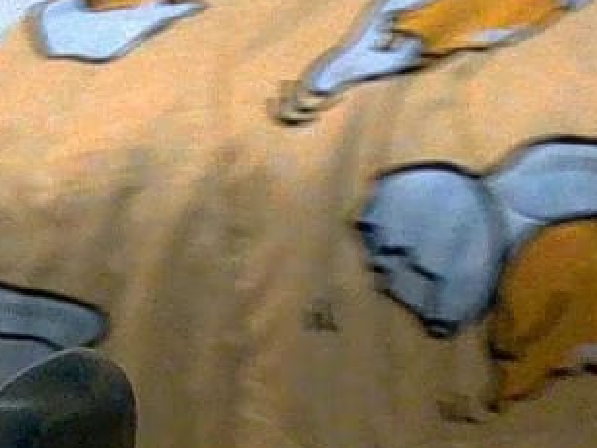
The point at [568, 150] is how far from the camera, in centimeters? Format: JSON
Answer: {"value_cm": 46.1}
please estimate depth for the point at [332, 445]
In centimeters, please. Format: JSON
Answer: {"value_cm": 51.1}
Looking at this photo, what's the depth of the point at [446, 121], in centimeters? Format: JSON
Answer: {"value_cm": 48.0}
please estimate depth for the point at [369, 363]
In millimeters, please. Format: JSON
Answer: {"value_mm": 491}
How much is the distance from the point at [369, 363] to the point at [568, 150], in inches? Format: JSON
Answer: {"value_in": 7.0}
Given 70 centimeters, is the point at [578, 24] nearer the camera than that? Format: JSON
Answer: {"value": true}
